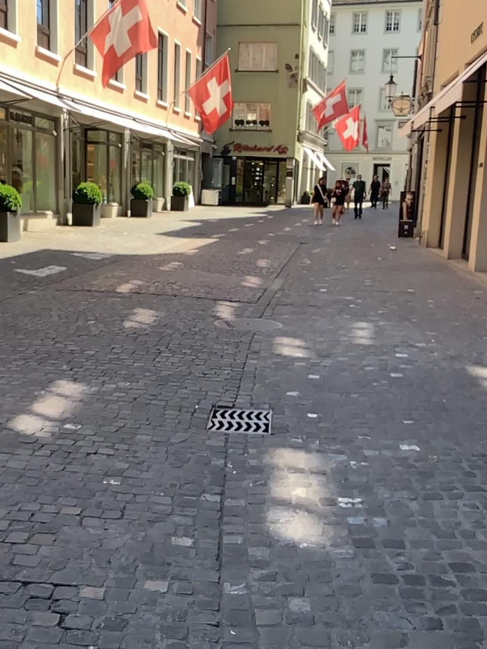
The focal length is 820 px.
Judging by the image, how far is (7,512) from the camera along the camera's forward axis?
11.0 feet

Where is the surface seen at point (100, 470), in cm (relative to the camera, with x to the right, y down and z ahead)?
(-70, 71, 396)

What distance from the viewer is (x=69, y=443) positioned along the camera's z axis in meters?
4.30

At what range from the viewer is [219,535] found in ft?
10.7

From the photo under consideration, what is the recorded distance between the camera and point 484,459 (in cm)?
429

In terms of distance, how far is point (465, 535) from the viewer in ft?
10.9

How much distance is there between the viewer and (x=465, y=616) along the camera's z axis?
8.76 ft

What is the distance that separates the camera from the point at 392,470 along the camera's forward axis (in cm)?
411

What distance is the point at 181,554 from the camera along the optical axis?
307cm

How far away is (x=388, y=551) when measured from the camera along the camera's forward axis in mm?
3167

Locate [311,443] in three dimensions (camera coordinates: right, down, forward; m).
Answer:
(0.38, 0.66, 4.54)
